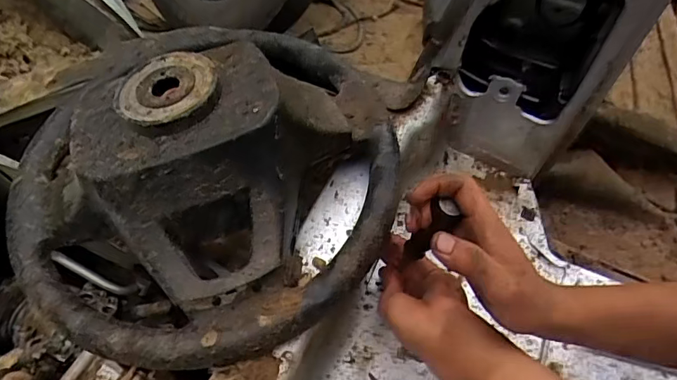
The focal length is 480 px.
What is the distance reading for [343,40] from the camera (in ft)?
7.095

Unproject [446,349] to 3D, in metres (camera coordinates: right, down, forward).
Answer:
(0.084, 0.125, 0.384)

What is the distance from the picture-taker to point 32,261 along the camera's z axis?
1.344 ft

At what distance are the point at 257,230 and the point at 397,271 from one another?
0.177m

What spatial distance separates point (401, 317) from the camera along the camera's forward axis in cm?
42.9

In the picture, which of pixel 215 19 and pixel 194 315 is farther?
pixel 215 19

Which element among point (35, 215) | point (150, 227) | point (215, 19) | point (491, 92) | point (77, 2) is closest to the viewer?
point (150, 227)

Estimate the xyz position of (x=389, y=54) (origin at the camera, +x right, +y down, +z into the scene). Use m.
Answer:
(0.222, -0.595, 2.110)

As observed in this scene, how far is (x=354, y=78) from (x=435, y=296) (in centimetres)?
24.0

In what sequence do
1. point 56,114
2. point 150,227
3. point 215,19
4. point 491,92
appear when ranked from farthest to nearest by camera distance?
1. point 215,19
2. point 491,92
3. point 56,114
4. point 150,227

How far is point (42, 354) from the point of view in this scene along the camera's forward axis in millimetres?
495

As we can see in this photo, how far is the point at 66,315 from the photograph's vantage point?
384 mm

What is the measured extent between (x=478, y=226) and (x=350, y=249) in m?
0.104

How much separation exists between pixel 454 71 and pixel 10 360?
58.1 centimetres

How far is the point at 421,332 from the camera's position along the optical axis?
0.410 m

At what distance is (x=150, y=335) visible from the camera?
374 millimetres

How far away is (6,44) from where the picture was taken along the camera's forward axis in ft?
2.477

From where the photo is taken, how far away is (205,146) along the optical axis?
360mm

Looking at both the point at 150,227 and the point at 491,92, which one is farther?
the point at 491,92

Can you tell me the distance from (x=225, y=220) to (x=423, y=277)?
20.2 cm

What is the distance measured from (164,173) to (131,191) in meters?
0.029

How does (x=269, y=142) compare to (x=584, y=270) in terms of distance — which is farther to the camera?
(x=584, y=270)

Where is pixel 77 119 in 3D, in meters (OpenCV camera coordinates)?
(-0.223, -0.060, 0.401)
